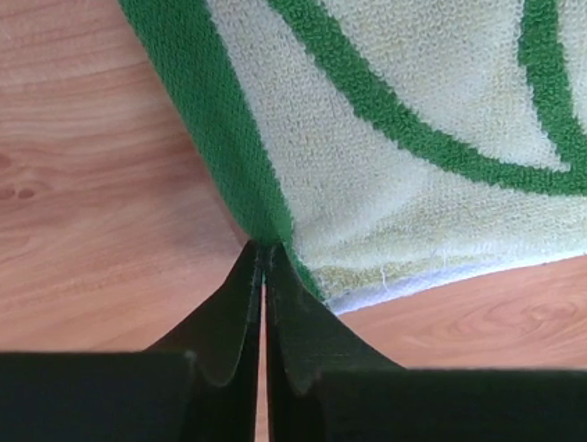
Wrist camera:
Query: If I'm looking through this camera, how far away is the spot at pixel 483,131, in cm?
Result: 12.4
Query: What is the distance between the camera and the spot at pixel 142,321, in cm?
Result: 17.2
Query: hey which is further back, the spot at pixel 186,107 or the spot at pixel 500,349
Result: spot at pixel 500,349
Query: From the camera's point of view, is the spot at pixel 189,385 or the spot at pixel 20,234 farther away?
Result: spot at pixel 20,234
Query: Please verify whether the lens is less than 20 centimeters from the spot at pixel 210,28.
Result: yes
Query: Report the point-to-point distance between the spot at pixel 210,28 and the spot at pixel 20,234. In cm, please.
Result: 8.0
Query: Say how far the spot at pixel 186,107 is from the spot at pixel 142,321. In cm, please.
Result: 8.5
